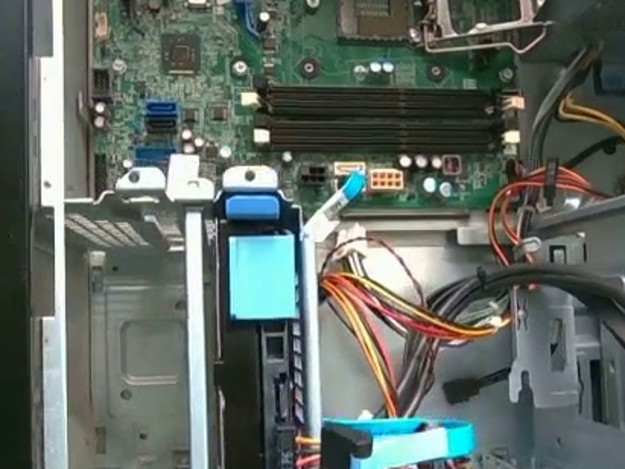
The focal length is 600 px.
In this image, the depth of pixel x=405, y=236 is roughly 35.8 cm.
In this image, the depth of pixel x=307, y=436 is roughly 18.7 cm.
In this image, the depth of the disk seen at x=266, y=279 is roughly 19.0 cm.
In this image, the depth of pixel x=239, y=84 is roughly 34.3 cm.
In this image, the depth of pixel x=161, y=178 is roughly 18.7 cm.
